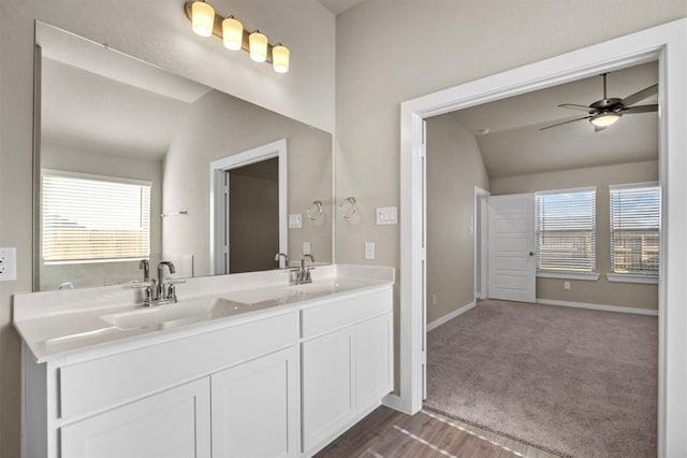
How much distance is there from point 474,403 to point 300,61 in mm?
2706

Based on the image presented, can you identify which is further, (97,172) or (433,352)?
(433,352)

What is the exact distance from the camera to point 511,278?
622 cm

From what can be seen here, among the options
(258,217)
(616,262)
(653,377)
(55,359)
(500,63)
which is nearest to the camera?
(55,359)

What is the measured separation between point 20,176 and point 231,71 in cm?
115

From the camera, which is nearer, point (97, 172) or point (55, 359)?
point (55, 359)

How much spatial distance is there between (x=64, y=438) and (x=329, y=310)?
3.66 ft

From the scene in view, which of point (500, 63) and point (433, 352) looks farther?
point (433, 352)

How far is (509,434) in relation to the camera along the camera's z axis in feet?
6.53

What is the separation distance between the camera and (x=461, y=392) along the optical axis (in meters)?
2.52

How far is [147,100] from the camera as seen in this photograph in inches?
65.4

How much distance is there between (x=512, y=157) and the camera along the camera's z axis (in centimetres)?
588

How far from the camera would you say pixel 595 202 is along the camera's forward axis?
562 cm

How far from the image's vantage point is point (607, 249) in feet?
18.1

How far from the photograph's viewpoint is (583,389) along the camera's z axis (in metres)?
2.61

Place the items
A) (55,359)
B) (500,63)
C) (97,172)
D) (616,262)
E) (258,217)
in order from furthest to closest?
1. (616,262)
2. (258,217)
3. (500,63)
4. (97,172)
5. (55,359)

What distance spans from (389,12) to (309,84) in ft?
2.43

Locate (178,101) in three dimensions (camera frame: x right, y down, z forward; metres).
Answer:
(-0.87, -0.67, 1.77)

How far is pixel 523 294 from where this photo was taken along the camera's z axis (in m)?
6.10

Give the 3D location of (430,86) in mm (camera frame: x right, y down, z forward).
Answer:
(562, -914, 2156)

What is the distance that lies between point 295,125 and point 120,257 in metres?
1.38

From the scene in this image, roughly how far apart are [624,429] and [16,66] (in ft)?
11.7

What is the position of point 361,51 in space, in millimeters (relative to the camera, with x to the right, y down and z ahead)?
(133, -1330, 2512)
